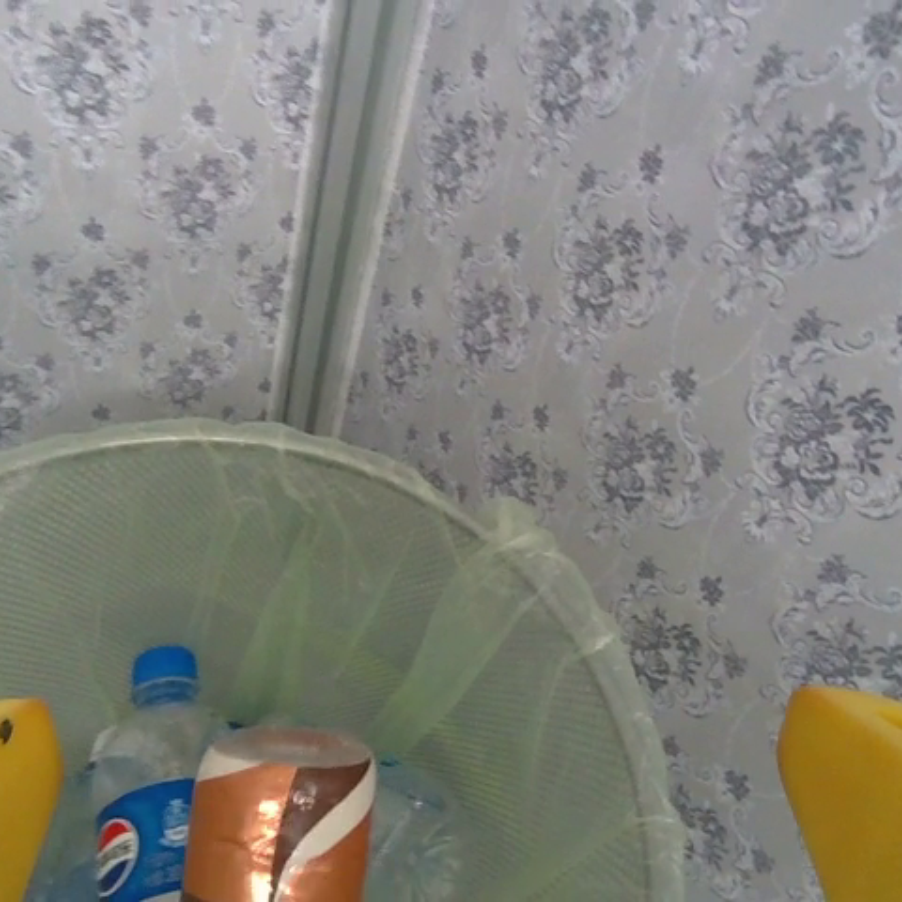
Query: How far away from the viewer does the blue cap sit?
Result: about 0.346 metres
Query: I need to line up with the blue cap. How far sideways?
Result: left 0.117 metres
